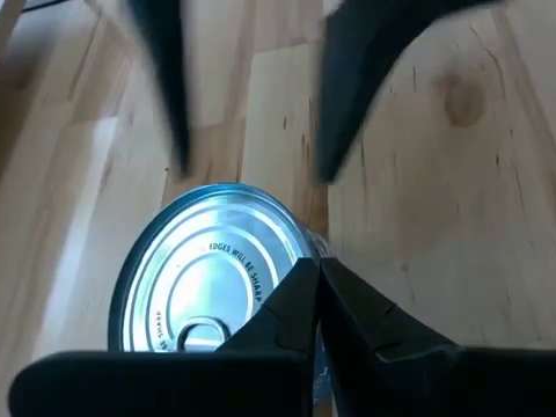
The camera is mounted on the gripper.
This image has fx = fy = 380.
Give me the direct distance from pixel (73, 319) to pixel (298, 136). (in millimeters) Just about 143 mm.
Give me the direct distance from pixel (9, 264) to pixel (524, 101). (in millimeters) Just about 275 mm.
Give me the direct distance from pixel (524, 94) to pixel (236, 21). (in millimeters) Just about 174 mm.
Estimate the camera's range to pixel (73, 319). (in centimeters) About 18.2 cm from the camera.
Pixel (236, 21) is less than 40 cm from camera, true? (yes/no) yes
